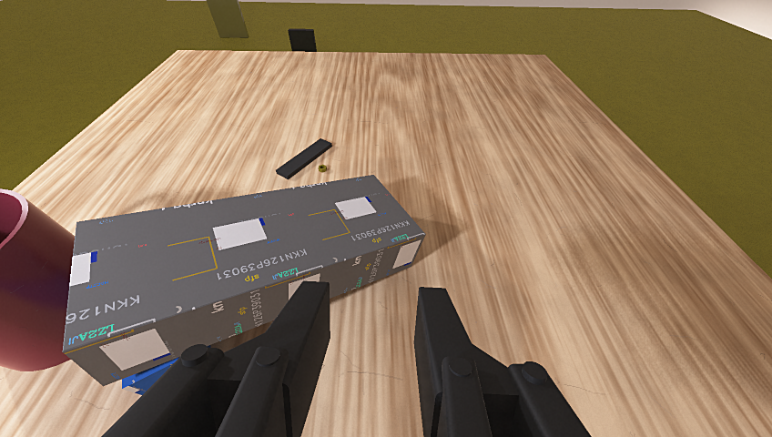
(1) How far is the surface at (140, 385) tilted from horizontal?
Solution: About 89°
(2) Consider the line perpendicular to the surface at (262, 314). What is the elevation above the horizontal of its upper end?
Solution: About 0°
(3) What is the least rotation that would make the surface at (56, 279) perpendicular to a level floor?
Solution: About 0°
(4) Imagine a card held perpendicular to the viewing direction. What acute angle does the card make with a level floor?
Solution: About 41°
